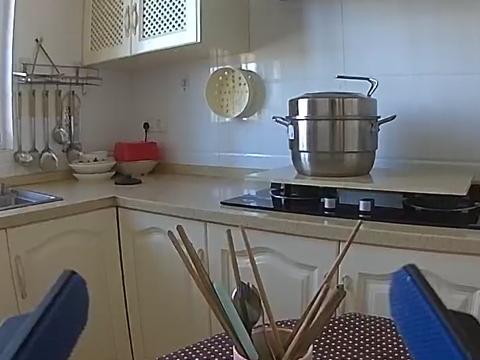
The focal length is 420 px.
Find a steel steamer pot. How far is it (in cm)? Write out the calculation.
Position in the image: (331, 133)
Endpoints: (288, 147), (395, 118)
Apparent span = √((395 - 288)² + (147 - 118)²) = 111 px
Physical span ≈ 34.3 cm
Depth = focal length · physical span / apparent span = 420 · 34.3 / 111 = 129.8 cm
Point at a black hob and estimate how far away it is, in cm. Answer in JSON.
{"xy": [356, 205], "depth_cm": 112.0}
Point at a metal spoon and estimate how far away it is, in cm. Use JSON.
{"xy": [246, 303], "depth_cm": 43.0}
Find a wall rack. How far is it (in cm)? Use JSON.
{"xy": [53, 79], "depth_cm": 178.3}
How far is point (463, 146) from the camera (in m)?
1.280
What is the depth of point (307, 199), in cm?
124.6
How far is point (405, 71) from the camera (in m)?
1.379
